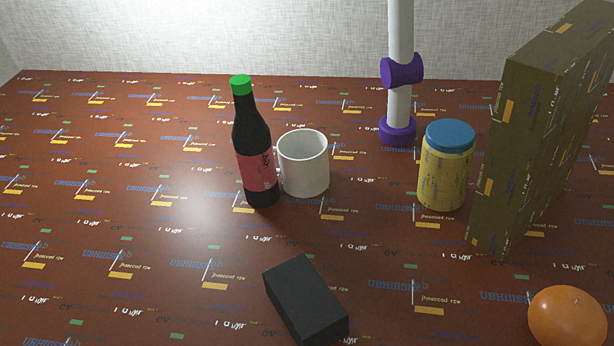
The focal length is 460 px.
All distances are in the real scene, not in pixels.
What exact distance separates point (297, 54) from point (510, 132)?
62.6cm

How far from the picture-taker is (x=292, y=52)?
105.7 centimetres

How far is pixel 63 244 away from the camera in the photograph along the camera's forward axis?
750 mm

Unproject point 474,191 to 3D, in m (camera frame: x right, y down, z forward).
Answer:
(0.281, 0.030, 0.766)

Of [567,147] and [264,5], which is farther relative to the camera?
[264,5]

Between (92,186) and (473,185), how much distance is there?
68.8 cm

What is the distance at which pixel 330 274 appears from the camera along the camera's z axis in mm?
664

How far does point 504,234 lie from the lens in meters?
0.627

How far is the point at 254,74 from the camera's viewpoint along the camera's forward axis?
1115mm

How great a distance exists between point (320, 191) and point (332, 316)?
0.269 meters

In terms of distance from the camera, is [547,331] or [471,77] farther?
[471,77]

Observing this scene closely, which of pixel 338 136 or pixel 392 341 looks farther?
pixel 338 136

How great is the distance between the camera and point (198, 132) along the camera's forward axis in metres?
0.955

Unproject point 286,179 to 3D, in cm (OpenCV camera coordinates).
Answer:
(-3.4, 1.1, 77.3)

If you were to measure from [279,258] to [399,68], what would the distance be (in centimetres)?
37.0

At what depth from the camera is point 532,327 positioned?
0.542m

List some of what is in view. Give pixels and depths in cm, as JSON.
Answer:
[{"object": "box", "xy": [305, 303], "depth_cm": 57.5}, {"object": "bottle", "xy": [253, 147], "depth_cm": 68.7}, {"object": "jar", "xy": [445, 164], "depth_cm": 66.6}, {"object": "mug", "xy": [305, 171], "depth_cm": 74.5}]

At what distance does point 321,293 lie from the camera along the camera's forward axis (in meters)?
0.584
